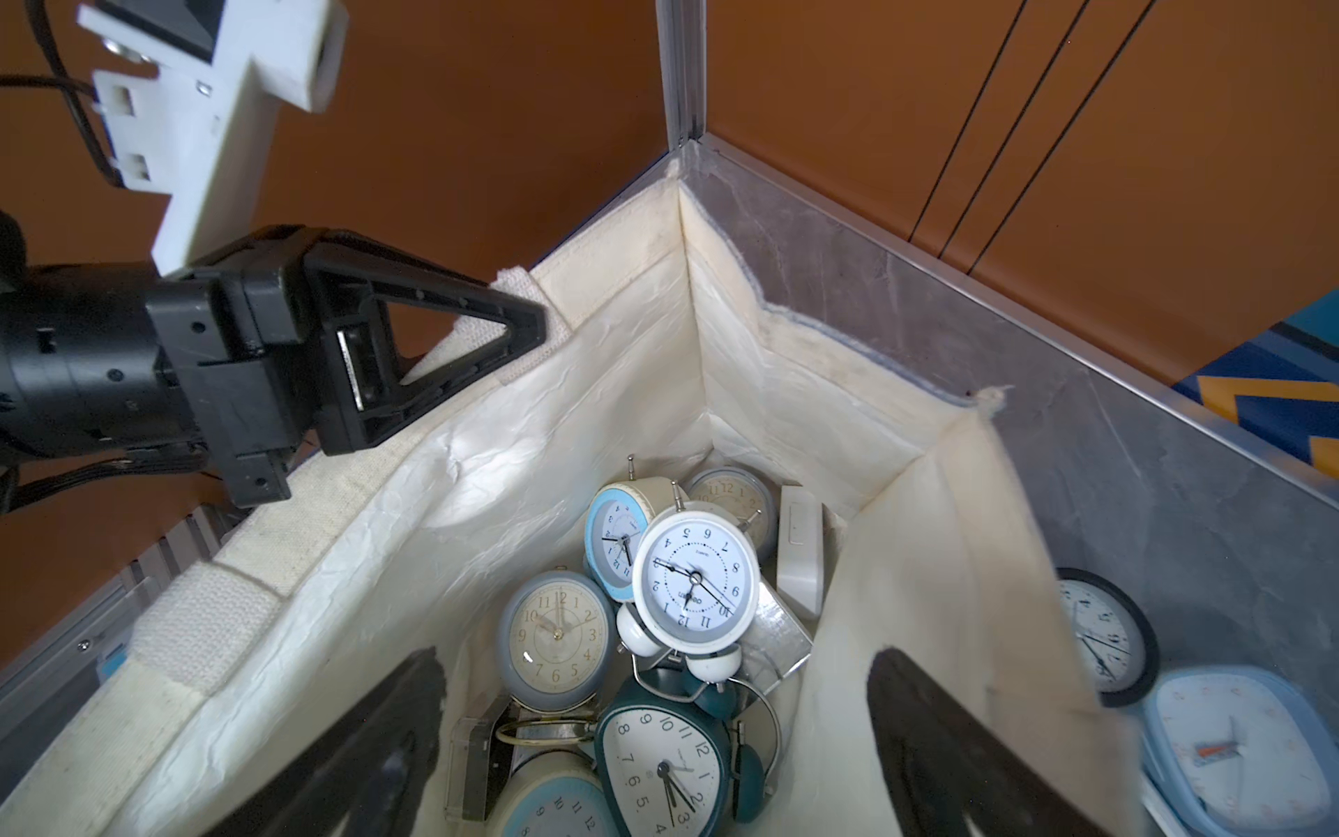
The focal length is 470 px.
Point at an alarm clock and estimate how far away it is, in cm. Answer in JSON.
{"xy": [555, 626], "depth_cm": 33.6}
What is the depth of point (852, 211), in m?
0.59
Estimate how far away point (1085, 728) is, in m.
0.12
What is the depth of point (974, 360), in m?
0.46
